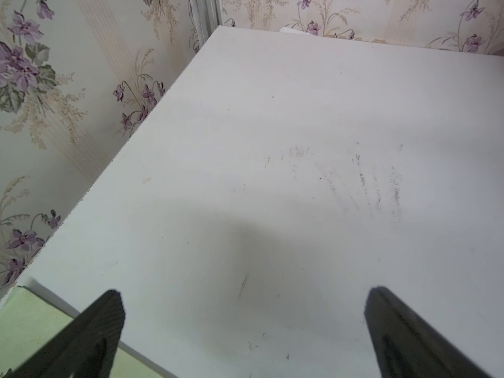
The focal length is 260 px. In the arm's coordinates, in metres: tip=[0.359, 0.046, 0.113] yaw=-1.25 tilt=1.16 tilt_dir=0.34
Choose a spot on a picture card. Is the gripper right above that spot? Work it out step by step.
Picture card: pixel (25, 332)
Where the gripper would land: (255, 337)
Offset right in the image: about -0.173 m
Offset up in the image: about 0.006 m
Image right, in the arm's axes = (cos(yaw), sin(yaw)) = (cos(-1.25), sin(-1.25)) = (0.315, -0.949)
Image up, in the arm's axes = (-sin(yaw), cos(yaw)) = (0.949, 0.315)
Move = offset right * image right + offset up * image up = -0.173 * (0.315, -0.949) + 0.006 * (0.949, 0.315) = (-0.049, 0.166) m
New position = tip + move = (0.359, 0.046) + (-0.049, 0.166) = (0.310, 0.212) m
Distance to move = sqrt((-0.049)^2 + 0.166^2) = 0.173 m
Lined up (within 0.02 m)? 0.173 >= 0.02, so no
